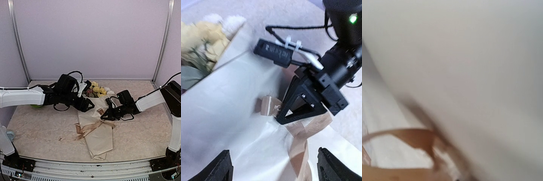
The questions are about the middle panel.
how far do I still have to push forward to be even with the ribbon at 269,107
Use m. 0.100 meters
